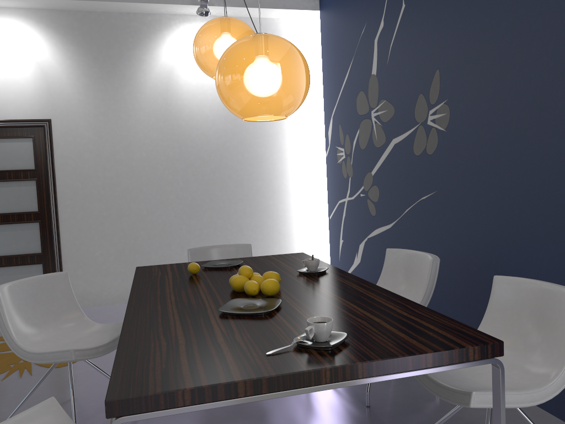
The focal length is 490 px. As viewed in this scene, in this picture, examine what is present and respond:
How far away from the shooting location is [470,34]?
9.88ft

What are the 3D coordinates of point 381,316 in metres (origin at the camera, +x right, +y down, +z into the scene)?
(0.36, 0.38, 1.77)

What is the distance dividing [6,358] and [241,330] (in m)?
3.05

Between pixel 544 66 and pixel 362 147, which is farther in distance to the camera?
pixel 362 147

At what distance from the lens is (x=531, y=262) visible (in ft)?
8.66

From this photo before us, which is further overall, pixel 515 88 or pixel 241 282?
pixel 515 88

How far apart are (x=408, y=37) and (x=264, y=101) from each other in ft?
8.03

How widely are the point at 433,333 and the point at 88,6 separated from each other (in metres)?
5.03

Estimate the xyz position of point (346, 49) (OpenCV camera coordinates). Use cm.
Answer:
(64, -162, 489)

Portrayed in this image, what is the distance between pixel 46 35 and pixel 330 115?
314 cm

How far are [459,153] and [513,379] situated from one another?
1659 millimetres

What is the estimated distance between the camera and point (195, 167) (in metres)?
5.60

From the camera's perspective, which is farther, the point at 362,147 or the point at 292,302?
the point at 362,147

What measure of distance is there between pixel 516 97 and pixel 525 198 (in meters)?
0.55

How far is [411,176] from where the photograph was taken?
3817 millimetres

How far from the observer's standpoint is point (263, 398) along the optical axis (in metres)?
1.28

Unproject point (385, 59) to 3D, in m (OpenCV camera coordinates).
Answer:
(0.86, -1.28, 4.11)

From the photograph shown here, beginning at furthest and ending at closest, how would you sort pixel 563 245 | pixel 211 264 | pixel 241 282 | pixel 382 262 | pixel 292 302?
pixel 382 262 > pixel 211 264 > pixel 563 245 > pixel 241 282 > pixel 292 302

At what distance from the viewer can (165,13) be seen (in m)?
5.43

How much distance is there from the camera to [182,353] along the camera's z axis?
1.49 meters

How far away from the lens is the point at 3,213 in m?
5.14

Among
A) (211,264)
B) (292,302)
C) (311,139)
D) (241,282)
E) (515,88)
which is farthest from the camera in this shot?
(311,139)

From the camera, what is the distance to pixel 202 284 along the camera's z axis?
2.49 meters
